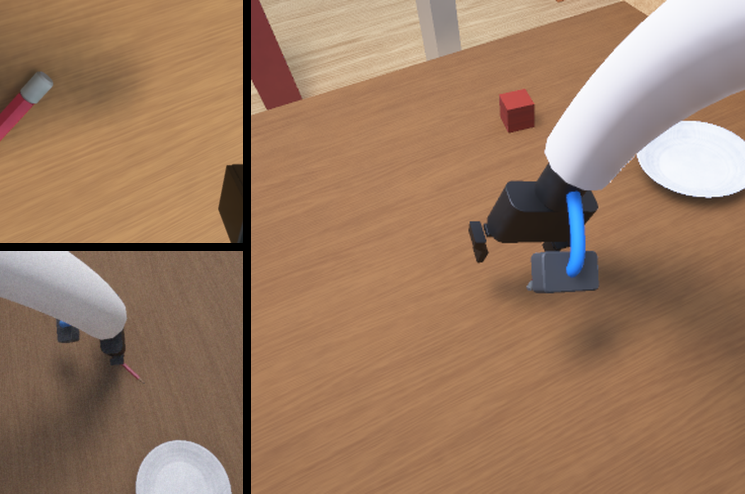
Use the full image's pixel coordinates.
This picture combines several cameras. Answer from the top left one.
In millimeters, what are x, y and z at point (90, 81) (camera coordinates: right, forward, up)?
(-15, 135, 20)

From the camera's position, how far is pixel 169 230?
26.1 centimetres

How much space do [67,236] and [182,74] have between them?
141mm

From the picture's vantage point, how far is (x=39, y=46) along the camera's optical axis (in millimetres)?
116

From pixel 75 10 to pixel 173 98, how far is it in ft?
0.252

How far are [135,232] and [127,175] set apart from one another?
77mm

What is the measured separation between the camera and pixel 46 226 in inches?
7.34

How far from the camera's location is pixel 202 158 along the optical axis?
0.697 ft

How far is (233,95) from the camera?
0.598 feet

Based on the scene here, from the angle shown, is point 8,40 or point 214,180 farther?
point 214,180

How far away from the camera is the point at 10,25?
10.7cm

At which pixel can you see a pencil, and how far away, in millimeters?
(3,122), 121 millimeters

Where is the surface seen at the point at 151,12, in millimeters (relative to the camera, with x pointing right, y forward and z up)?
(14, 126, 49)

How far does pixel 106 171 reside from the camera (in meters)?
0.178

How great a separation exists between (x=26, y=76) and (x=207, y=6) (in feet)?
0.304

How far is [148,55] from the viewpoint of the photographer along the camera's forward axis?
5.47 inches

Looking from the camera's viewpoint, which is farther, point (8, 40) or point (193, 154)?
point (193, 154)
